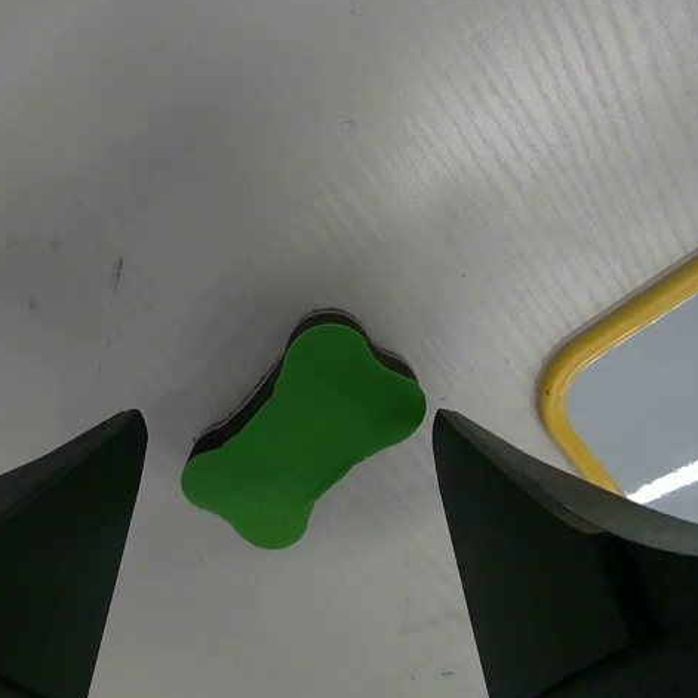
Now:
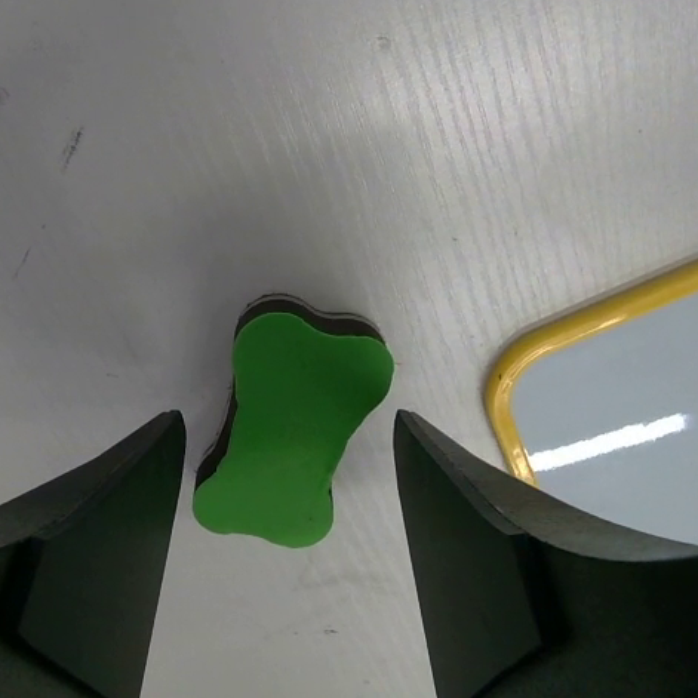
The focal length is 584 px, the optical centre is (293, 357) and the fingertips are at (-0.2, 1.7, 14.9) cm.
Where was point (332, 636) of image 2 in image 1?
[450, 678]
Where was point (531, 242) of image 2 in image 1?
[539, 260]
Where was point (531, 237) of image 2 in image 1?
[538, 256]
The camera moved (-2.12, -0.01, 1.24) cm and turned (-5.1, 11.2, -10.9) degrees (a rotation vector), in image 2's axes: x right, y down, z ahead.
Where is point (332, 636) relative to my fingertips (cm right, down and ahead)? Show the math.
Match in image 1: (450, 678)
Lens distortion: small
With the camera's turn undone = (450, 678) rotated by (5.1, -11.2, 10.9) degrees = (275, 619)
Parallax in x = 275 - 332 = -57 px
Pixels from centre = 275 - 293 = -18 px
Depth = (focal length · move right - pixels from centre · move ahead) / parallax = (584 · (-2.12) - (-18) · 1.24) / (-57) = (-1238.08 - (-22.32)) / (-57) = -1215.76 / (-57) = 21.3 cm
Right of the camera = (x - centre x) · depth / focal length = (332 - 293) · 21.3 / 584 = 1.4 cm
Down from the camera = (y - centre y) · depth / focal length = (636 - 357) · 21.3 / 584 = 10.2 cm
From the fingertips = (right, down, depth) - fingertips = (1.4, 10.2, 21.3) - (-0.2, 1.7, 14.9) = (1.6, 8.5, 6.4) cm
Between the fingers? no
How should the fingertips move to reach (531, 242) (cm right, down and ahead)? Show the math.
Match in image 1: (539, 260)
Lens distortion: small
With the camera's turn undone = (539, 260) rotated by (5.1, -11.2, 10.9) degrees = (434, 250)
Parallax in x = 434 - 531 = -97 px
Pixels from centre = 434 - 293 = 141 px
Depth = (focal length · move right - pixels from centre · move ahead) / parallax = (584 · (-2.12) - 141 · 1.24) / (-97) = (-1238.08 - 174.84) / (-97) = -1412.92 / (-97) = 14.6 cm
Right of the camera = (x - centre x) · depth / focal length = (531 - 293) · 14.6 / 584 = 5.9 cm
Down from the camera = (y - centre y) · depth / focal length = (242 - 357) · 14.6 / 584 = -2.9 cm
From the fingertips = (right, down, depth) - fingertips = (5.9, -2.9, 14.6) - (-0.2, 1.7, 14.9) = (6.1, -4.6, -0.3) cm
Between the fingers? no
